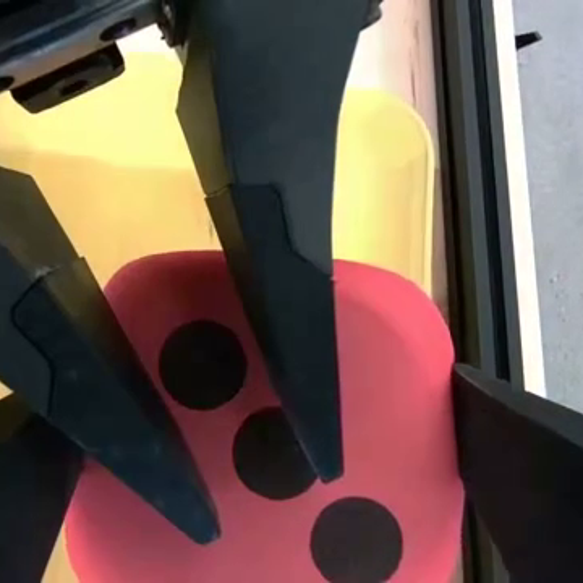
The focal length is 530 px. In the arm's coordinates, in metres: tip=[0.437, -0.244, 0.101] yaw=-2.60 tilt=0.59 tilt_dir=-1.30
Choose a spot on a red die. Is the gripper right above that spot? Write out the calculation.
Red die: pixel (379, 373)
Going straight down, the gripper lands at: (270, 382)
Gap right in the image ≈ 0.016 m
Gap up in the image ≈ 0.002 m
Image right, in the arm's axes = (cos(yaw), sin(yaw)) = (cos(-2.60), sin(-2.60)) = (-0.857, -0.516)
Image up, in the arm's axes = (-sin(yaw), cos(yaw)) = (0.516, -0.857)
Move = gap right · image right + gap up · image up = 0.016 · (-0.857, -0.516) + 0.002 · (0.516, -0.857) = (-0.013, -0.010) m
Goal = tip + move = (0.437, -0.244) + (-0.013, -0.010) = (0.424, -0.254) m
Distance to move = √((-0.013)² + (-0.010)²) = 0.016 m
Lined up (within 0.02 m)? 0.016 < 0.02, so yes
